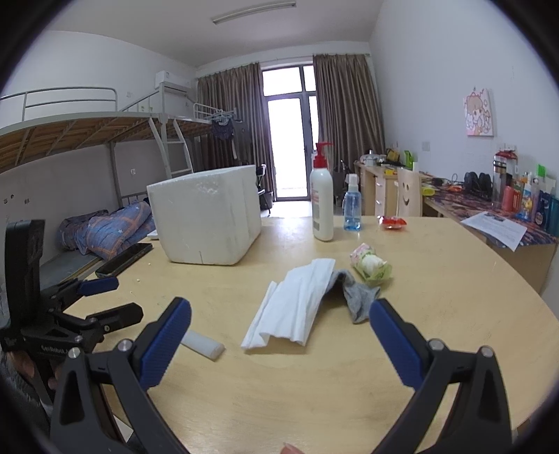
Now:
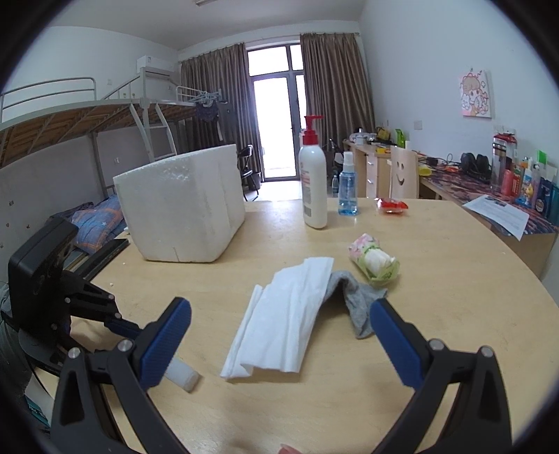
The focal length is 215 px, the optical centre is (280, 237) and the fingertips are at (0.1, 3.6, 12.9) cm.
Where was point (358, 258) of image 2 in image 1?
[357, 263]
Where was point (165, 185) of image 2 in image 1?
[196, 197]
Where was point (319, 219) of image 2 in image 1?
[326, 233]
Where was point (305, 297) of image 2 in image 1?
[311, 287]
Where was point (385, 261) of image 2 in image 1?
[378, 263]
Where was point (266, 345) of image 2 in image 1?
[279, 321]
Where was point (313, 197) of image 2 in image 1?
[321, 213]
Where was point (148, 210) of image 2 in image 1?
[178, 217]
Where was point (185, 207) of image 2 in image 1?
[213, 217]
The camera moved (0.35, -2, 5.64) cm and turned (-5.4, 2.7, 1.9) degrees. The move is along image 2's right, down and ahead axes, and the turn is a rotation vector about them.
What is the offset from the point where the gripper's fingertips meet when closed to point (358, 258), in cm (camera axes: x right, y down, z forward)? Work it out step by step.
In image 1: (357, 263)
Lens distortion: small
Without the rotation = (357, 263) rotated by (5.4, -2.7, -1.9) degrees = (346, 240)
Shift in y = 240 − 258 = -18 px
Pixels from centre = 240 − 237 = 3 px
Depth = (focal length × move down − pixels from centre × move ahead) ÷ shift = (215 × (-2) − 3 × 5.64) ÷ (-18) = (-430 − 16.92) ÷ (-18) = -446.92 ÷ (-18) = 24.8 cm
Right of the camera ≈ 9.5 cm
Down from the camera ≈ 2.6 cm
Offset = (right, down, depth) − fingertips = (9.5, 2.6, 24.8) − (0.1, 3.6, 12.9) = (9.4, -1.0, 11.9) cm
Would the fingertips close on that exact spot? no
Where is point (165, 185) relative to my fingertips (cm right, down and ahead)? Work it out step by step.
In image 1: (196, 197)
Lens distortion: too large to triangulate
Depth by eye ≈ 26.0 cm
Right of the camera ≈ -15.9 cm
Down from the camera ≈ -7.2 cm
Offset = (right, down, depth) − fingertips = (-15.9, -7.2, 26.0) − (0.1, 3.6, 12.9) = (-16.0, -10.8, 13.1) cm
Would the fingertips close on that exact spot? no
